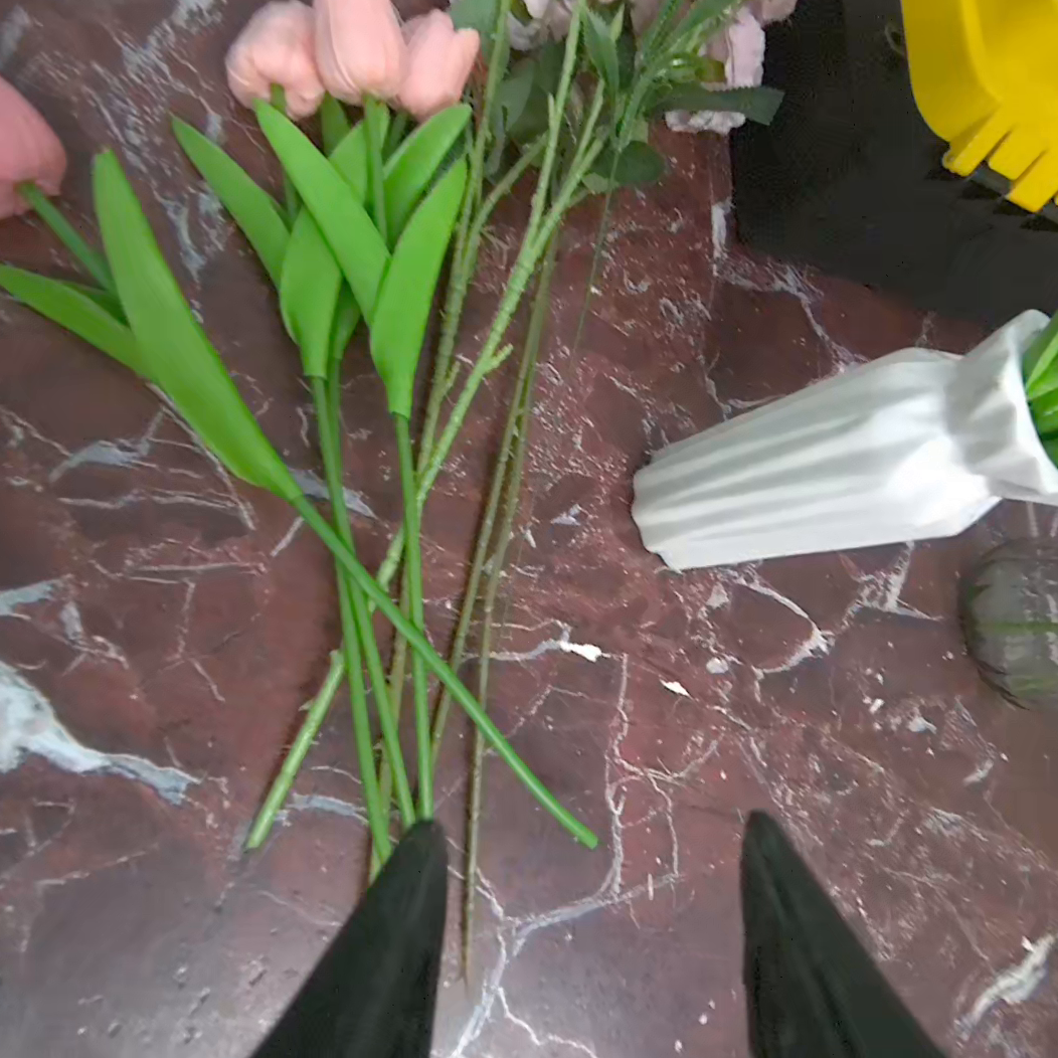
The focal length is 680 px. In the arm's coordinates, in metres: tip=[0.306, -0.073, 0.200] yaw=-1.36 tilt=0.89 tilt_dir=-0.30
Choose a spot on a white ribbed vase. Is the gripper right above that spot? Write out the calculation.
White ribbed vase: at (884, 455)
Spot straight below the gripper: (328, 733)
Error right in the image ≈ 0.127 m
Error up in the image ≈ 0.080 m
Image right, in the arm's axes = (cos(yaw), sin(yaw)) = (cos(-1.36), sin(-1.36)) = (0.209, -0.978)
Image up, in the arm's axes = (-sin(yaw), cos(yaw)) = (0.978, 0.209)
Move = error right × image right + error up × image up = 0.127 × (0.209, -0.978) + 0.080 × (0.978, 0.209) = (0.105, -0.107) m
Target = tip + move = (0.306, -0.073) + (0.105, -0.107) = (0.411, -0.180) m
Length of the move = √(0.105² + (-0.107)²) = 0.150 m
Lined up (within 0.02 m)? 0.150 ≥ 0.02, so no
